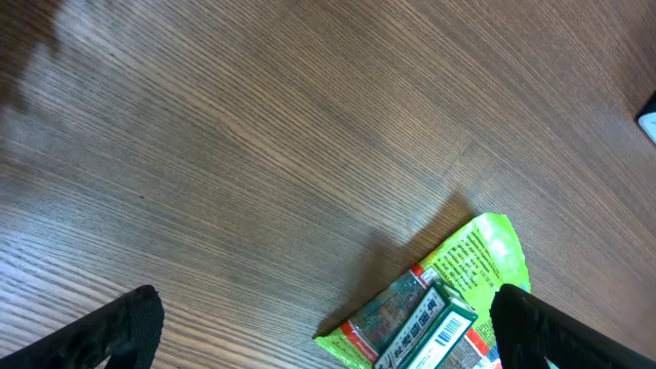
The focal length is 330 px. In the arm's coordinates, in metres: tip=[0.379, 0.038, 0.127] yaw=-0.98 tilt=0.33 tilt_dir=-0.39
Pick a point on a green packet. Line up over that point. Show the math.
Green packet: at (477, 259)
Where the gripper would land: (271, 179)
Error right in the picture ≈ 0.161 m
Error up in the picture ≈ -0.072 m
Picture right, in the arm's axes = (cos(yaw), sin(yaw)) = (cos(-0.98), sin(-0.98)) = (0.557, -0.830)
Picture up, in the arm's axes = (-sin(yaw), cos(yaw)) = (0.830, 0.557)
Move = error right · picture right + error up · picture up = 0.161 · (0.557, -0.830) + (-0.072) · (0.830, 0.557) = (0.030, -0.174) m
Target = tip + move = (0.379, 0.038) + (0.030, -0.174) = (0.409, -0.136) m
Length of the move = √(0.030² + (-0.174)²) = 0.177 m
Lined up before the move (within 0.02 m)? 0.177 ≥ 0.02, so no
